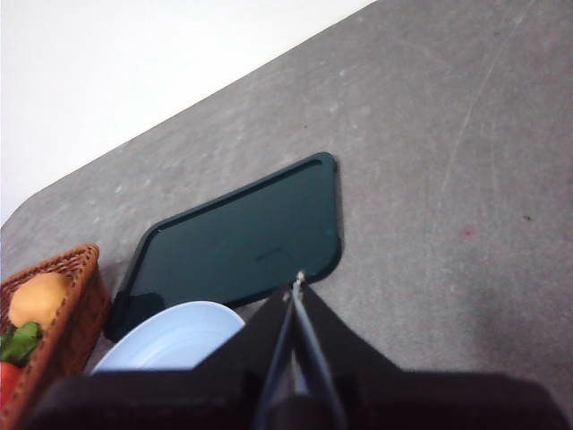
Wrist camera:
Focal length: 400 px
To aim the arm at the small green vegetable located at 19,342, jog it twenty-seven centimetres left and nineteen centimetres down.
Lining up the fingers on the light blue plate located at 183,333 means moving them ten centimetres left and fifteen centimetres down.
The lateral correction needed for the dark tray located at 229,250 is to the left.
